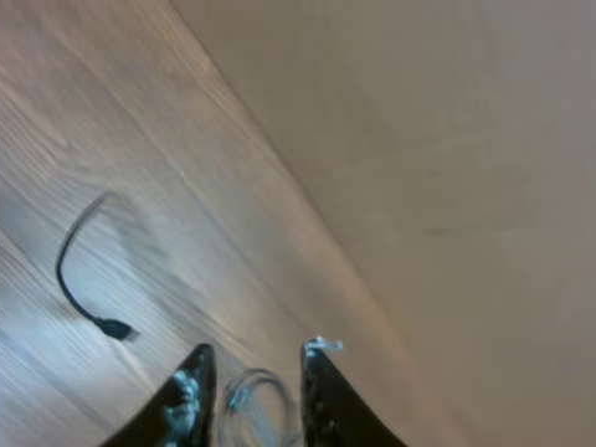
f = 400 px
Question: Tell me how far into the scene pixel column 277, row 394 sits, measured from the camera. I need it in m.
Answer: about 0.625 m

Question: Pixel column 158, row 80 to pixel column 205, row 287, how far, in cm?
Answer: about 30.0 cm

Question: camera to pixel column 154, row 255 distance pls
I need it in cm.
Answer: about 52.3 cm

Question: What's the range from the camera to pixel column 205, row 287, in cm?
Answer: about 56.6 cm

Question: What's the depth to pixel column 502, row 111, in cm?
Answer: about 44.2 cm

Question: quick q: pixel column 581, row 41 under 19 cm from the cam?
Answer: no

